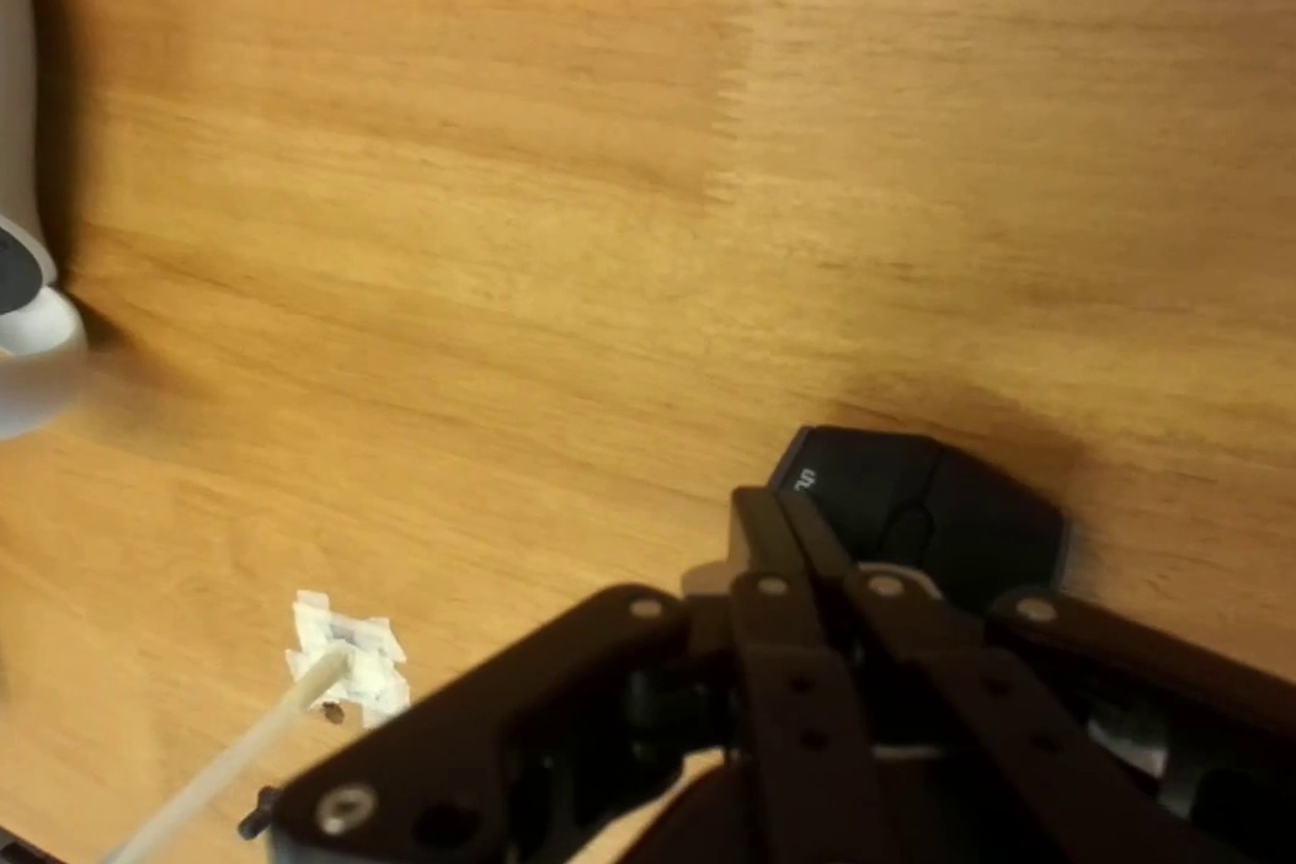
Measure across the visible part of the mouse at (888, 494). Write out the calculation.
Physical size ≈ 5.7 cm
Edge pixels: (788, 448), (1062, 576)
Size in the image = √((1062 − 788)² + (576 − 448)²) = 302 px
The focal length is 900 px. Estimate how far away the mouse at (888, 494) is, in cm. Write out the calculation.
Depth = focal length × physical size / size in the image = 900 × 5.7 / 302 = 17.0 cm
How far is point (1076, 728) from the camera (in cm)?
9.1
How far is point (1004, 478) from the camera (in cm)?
17.6
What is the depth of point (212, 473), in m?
0.28
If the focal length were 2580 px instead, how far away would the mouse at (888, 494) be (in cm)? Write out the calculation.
Depth = focal length × physical size / size in the image = 2580 × 5.7 / 302 = 48.7 cm
